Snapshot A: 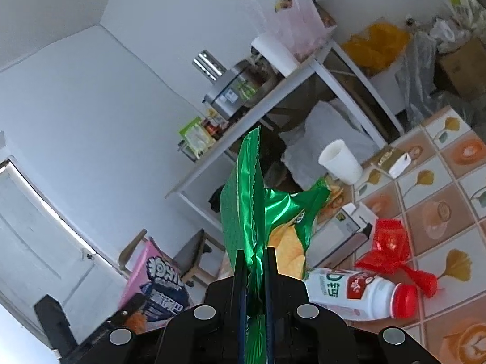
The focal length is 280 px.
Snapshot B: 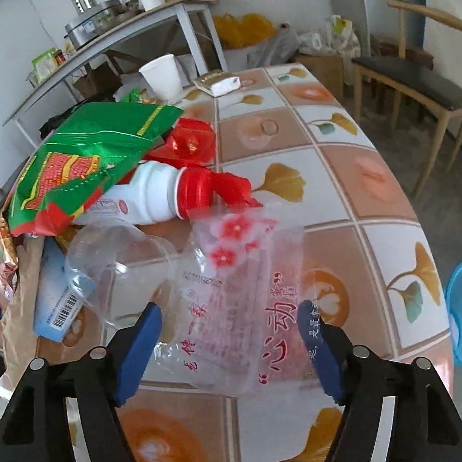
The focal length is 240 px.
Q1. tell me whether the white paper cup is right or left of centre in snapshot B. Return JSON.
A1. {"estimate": "left"}

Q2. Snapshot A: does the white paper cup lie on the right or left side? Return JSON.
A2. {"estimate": "right"}

